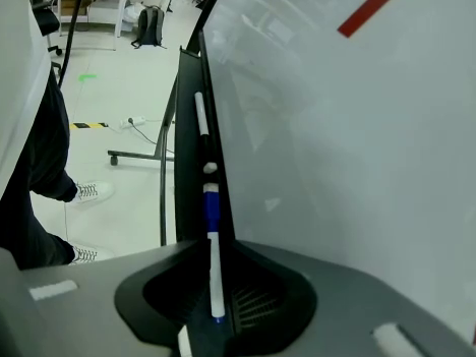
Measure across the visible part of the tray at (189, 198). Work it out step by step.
Real size ≈ 2.6 cm
Opposite edges: (174, 145), (200, 145)
Size in pixels = 200 - 174 = 26 px
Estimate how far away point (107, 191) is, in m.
0.696
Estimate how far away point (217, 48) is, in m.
0.207
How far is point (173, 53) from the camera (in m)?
1.447
